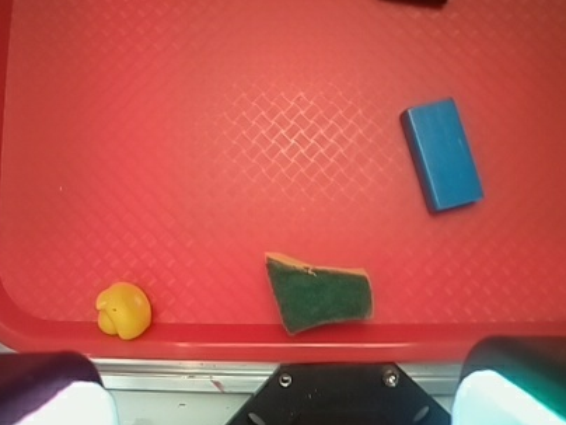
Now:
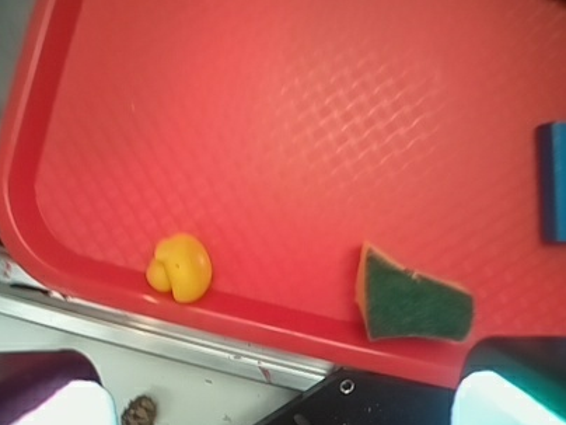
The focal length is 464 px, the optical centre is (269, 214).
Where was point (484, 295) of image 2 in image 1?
[390, 273]
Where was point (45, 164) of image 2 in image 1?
[2, 252]
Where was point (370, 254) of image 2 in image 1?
[269, 262]
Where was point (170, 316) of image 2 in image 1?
[123, 353]
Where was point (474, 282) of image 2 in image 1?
[378, 264]
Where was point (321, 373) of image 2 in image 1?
[265, 374]
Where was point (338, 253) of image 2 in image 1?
[254, 267]
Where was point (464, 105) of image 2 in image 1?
[332, 115]
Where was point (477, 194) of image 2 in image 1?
[361, 187]
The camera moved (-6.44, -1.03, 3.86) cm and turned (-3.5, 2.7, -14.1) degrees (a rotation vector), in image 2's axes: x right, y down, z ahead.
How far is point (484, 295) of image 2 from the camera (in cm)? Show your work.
Same point in image 1: (390, 273)
Lens distortion: small
Corrected for the turn = (390, 273) rotated by (3.5, -2.7, 14.1) degrees = (352, 269)
Shift in x = 352 - 484 = -132 px
Pixels from centre = 352 - 269 = 83 px
Depth = (focal length · move right - pixels from centre · move ahead) / shift = (464 · (-6.44) - 83 · 3.86) / (-132) = (-2988.16 - 320.38) / (-132) = -3308.54 / (-132) = 25.1 cm
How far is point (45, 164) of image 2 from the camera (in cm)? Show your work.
Same point in image 1: (2, 252)
Lens distortion: too large to triangulate
Depth ≈ 24.8 cm
